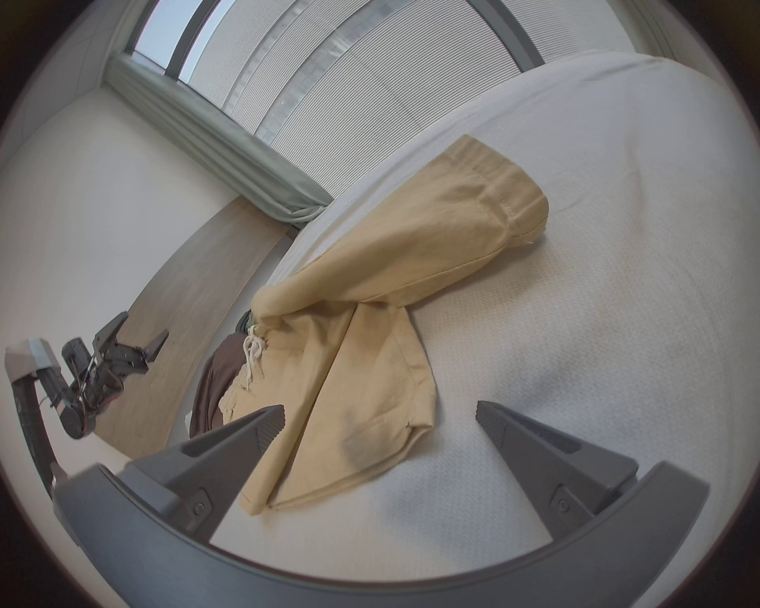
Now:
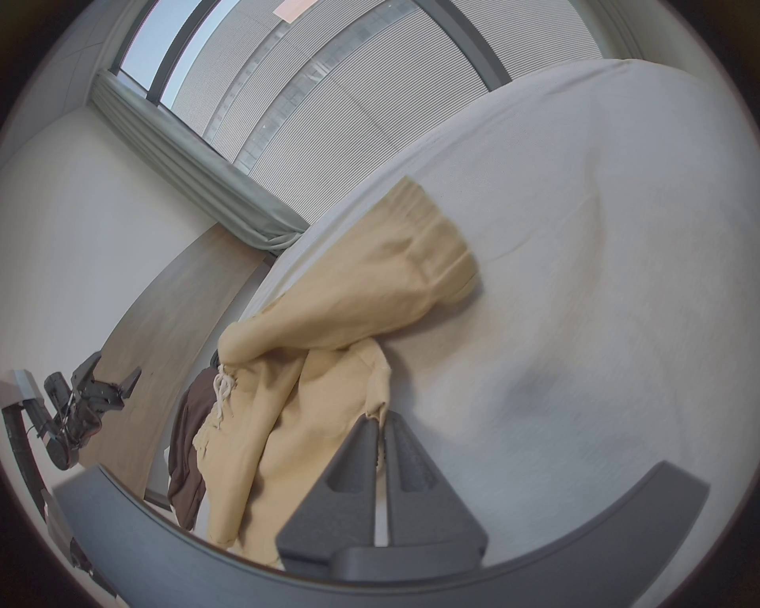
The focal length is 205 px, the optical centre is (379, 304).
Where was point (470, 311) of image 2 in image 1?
[540, 253]
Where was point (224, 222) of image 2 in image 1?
[247, 194]
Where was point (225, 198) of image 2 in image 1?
[248, 170]
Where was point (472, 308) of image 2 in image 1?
[541, 251]
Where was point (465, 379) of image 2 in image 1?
[544, 307]
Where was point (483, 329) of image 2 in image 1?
[555, 267]
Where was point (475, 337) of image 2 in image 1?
[548, 273]
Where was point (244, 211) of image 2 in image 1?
[267, 184]
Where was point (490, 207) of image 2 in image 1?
[544, 172]
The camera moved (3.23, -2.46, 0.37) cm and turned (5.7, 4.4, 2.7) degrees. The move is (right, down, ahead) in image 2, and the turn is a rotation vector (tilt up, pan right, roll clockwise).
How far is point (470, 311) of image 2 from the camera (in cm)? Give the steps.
In image 1: (540, 253)
Lens distortion: too large to triangulate
Depth by eye ≈ 9.4 cm
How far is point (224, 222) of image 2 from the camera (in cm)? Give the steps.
In image 1: (247, 194)
Lens distortion: too large to triangulate
Depth by eye ≈ 99.7 cm
